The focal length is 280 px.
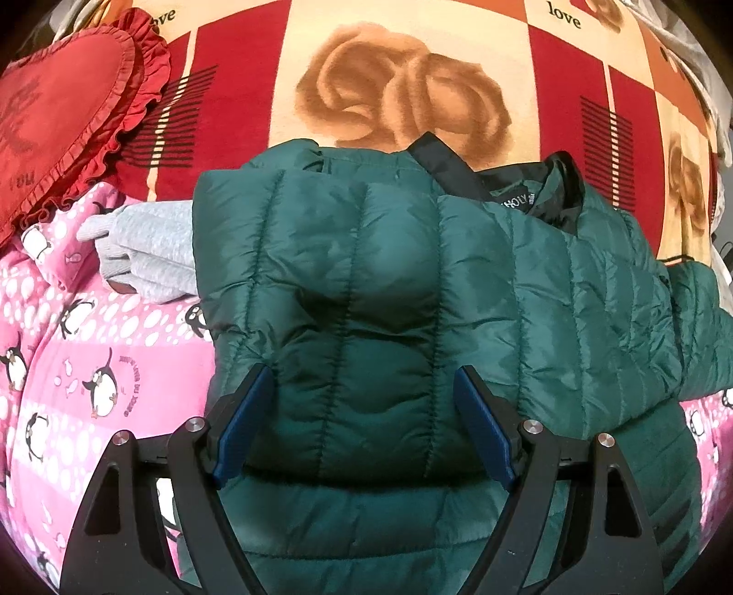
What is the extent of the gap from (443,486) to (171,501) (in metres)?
0.141

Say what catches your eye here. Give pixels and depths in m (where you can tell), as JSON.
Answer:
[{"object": "pink penguin quilt", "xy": [92, 366]}, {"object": "red heart cushion", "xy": [60, 110]}, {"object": "grey garment", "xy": [147, 252], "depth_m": 0.166}, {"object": "dark green quilted puffer jacket", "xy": [412, 293], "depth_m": 0.137}]

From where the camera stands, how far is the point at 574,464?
0.054 meters

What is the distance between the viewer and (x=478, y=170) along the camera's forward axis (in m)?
0.228

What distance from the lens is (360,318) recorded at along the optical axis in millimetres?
131

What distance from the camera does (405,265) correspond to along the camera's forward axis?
0.141 meters

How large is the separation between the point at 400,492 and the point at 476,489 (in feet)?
0.120

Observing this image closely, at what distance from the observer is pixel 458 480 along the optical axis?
0.353 feet

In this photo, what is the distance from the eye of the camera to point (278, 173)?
0.152m

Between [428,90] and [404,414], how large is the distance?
10.29 inches

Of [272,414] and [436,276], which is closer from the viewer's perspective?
[272,414]

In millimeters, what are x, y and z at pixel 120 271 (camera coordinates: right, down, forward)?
(-217, -26, 182)

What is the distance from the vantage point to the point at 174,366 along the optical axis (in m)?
0.158

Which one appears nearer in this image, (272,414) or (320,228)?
(272,414)

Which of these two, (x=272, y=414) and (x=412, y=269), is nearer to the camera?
(x=272, y=414)

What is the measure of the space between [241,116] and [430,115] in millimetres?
178

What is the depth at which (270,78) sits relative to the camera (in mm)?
199

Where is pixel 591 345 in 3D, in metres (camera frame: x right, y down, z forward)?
(0.143, 0.029, 0.133)
